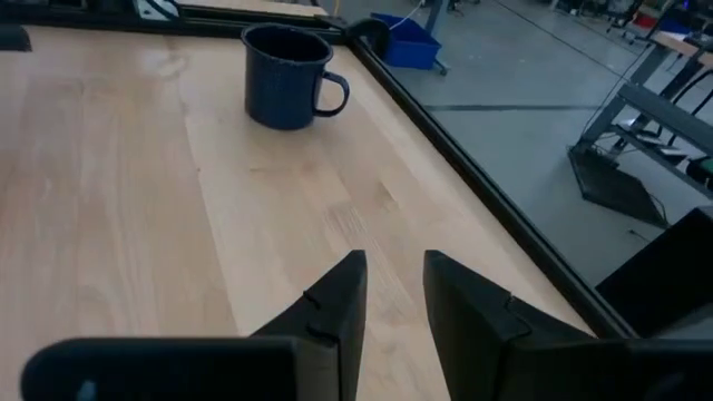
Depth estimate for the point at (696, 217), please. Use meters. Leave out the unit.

1.17

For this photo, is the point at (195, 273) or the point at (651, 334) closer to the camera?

point at (195, 273)

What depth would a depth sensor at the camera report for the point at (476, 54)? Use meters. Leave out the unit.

3.33

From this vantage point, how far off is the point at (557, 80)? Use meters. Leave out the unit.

3.38

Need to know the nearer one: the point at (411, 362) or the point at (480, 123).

point at (411, 362)

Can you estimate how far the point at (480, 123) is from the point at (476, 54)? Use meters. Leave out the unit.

1.30

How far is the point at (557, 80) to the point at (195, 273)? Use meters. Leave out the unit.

3.89

